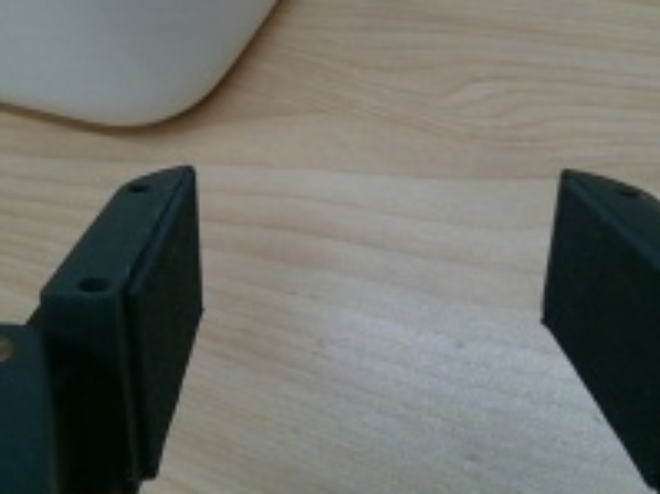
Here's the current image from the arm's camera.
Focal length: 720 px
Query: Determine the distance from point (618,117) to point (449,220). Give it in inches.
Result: 2.4
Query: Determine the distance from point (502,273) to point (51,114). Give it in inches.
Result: 6.0
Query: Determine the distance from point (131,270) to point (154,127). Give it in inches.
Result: 6.1
